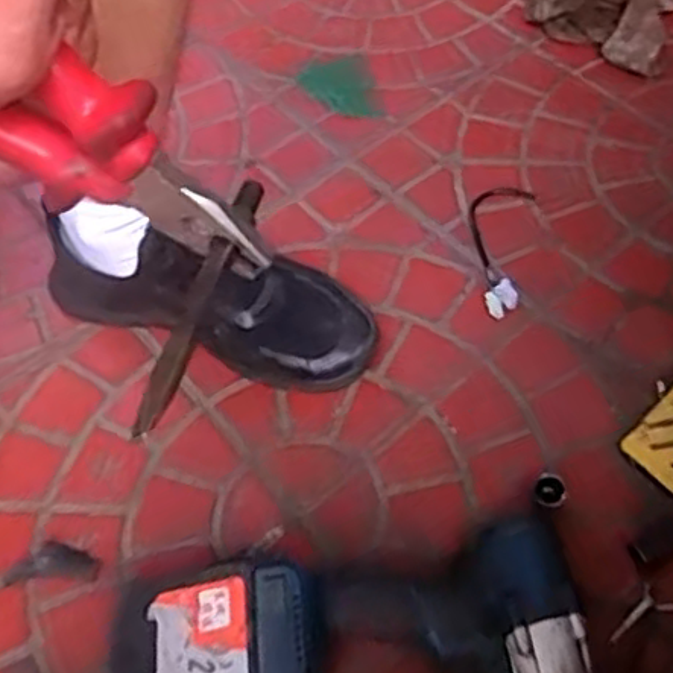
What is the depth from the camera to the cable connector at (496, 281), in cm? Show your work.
Edge pixels: (512, 186), (492, 318)
True span parallel to the image plane ≈ 11.6 cm
Span in the image = √((512 - 492)² + (318 - 186)²) = 134 px
Focal length ≈ 870 px
Distance from the camera = focal length × true span / span in the image = 870 × 11.6 / 134 = 75.3 cm
